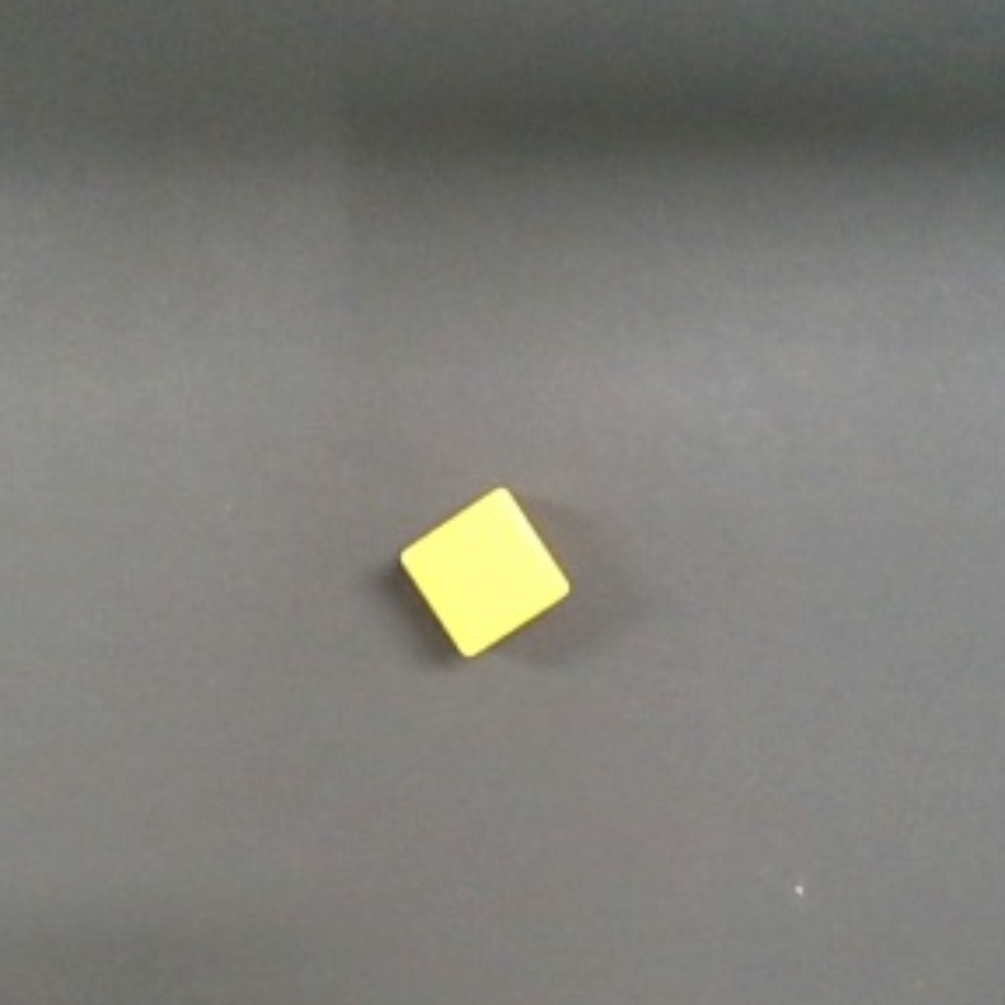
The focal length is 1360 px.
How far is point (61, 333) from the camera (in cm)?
58.0
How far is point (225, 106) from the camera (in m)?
0.567
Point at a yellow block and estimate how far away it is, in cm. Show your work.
Position in the image: (479, 567)
Edge pixels: (450, 518), (520, 626)
Size in the image = √((520 - 450)² + (626 - 518)²) = 129 px
Real size ≈ 5.1 cm
Depth = focal length × real size / size in the image = 1360 × 5.1 / 129 = 53.8 cm
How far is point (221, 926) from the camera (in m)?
0.605
